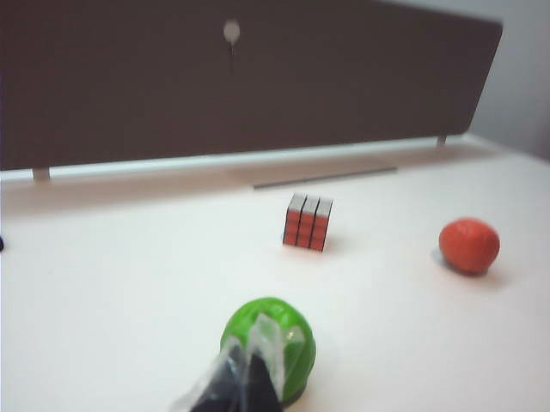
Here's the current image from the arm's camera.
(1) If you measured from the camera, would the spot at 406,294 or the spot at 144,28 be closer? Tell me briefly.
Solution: That's the spot at 406,294.
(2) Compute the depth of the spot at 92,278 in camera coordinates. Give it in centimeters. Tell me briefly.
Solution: Looks like 43 cm.
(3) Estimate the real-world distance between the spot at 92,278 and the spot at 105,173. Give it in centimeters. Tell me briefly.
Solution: It comes to 30 cm.
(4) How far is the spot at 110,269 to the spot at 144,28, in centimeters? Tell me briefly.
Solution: It comes to 37 cm.
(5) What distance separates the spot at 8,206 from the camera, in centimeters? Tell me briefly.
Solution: 55 cm, roughly.
